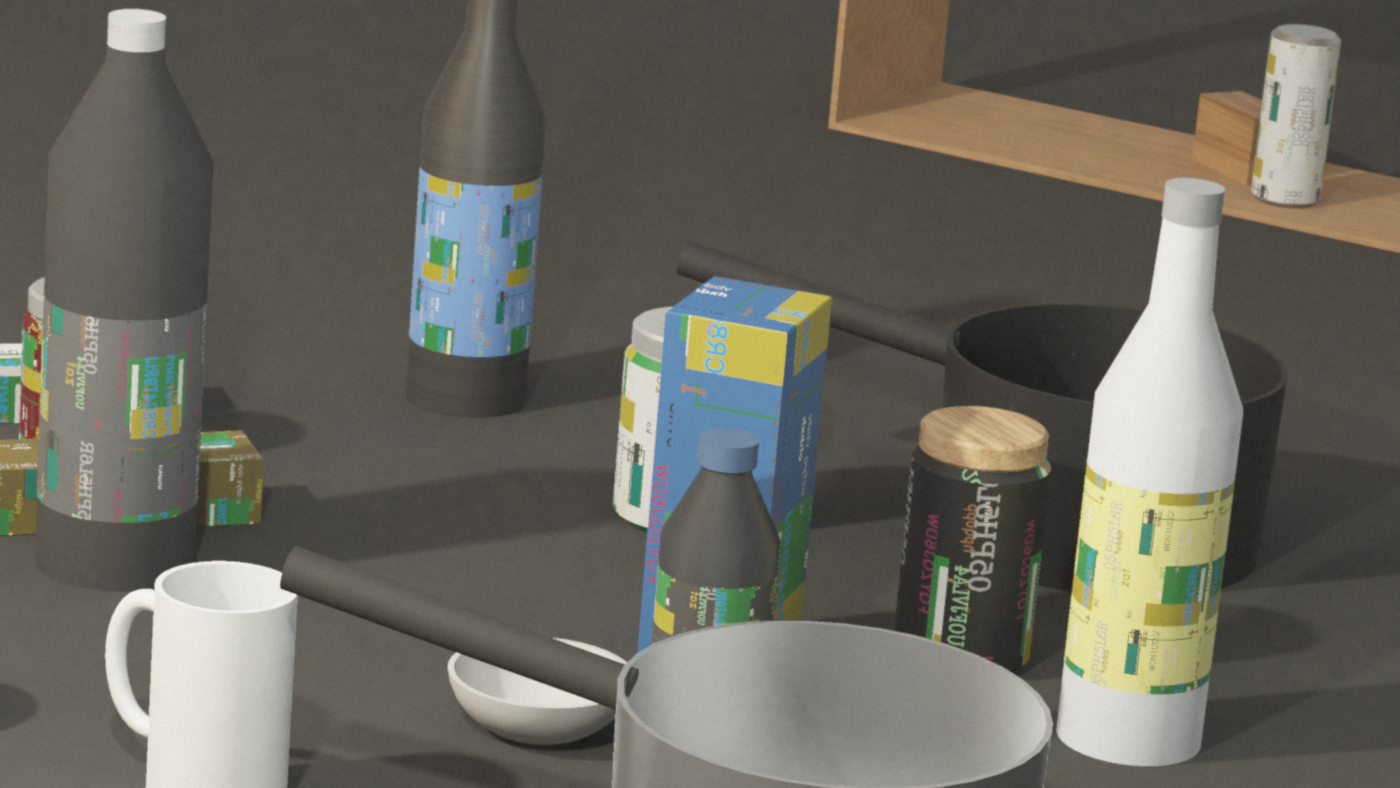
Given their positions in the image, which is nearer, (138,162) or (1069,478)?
(138,162)

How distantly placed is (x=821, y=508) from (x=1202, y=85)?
1.22 meters

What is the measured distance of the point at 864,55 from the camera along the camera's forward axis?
11.223 feet

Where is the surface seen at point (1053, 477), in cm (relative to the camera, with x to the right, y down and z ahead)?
(20.1, 4.8, 241.9)

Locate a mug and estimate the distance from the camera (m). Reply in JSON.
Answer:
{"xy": [212, 676], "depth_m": 2.005}

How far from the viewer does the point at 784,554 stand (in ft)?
7.35

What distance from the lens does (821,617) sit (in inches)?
93.11

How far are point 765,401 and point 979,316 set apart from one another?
15.17 inches

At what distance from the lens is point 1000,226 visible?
10.394 feet

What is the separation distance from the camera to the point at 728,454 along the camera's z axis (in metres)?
2.10

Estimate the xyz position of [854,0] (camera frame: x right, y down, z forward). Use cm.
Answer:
(12.3, -31.3, 338.2)

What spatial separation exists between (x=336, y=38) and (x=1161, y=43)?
0.75m

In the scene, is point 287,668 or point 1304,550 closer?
point 287,668

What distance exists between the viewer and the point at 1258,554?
2.50m

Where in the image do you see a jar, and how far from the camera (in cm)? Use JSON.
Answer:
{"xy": [975, 532], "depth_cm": 226.0}

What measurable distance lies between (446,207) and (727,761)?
2.154 ft

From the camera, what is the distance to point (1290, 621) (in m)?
2.42

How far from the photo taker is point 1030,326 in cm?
257.6

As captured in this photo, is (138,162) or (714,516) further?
(138,162)
